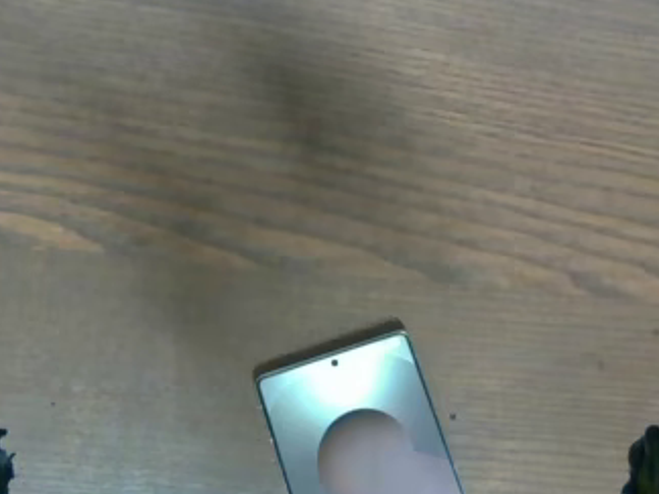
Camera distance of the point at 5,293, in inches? 11.8 inches
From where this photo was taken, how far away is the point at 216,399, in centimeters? 30.4 centimeters
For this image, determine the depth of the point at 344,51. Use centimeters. 36.7 centimeters
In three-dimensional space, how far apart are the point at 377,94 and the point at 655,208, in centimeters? 17.1 centimeters
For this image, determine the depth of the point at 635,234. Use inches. 14.4 inches
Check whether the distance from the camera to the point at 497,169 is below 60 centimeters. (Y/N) Y
